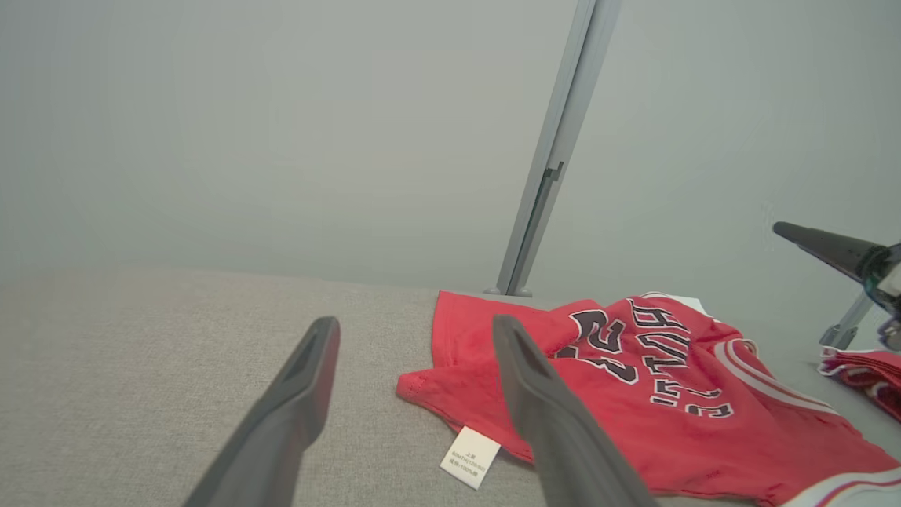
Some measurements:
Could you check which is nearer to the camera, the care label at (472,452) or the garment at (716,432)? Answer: The care label.
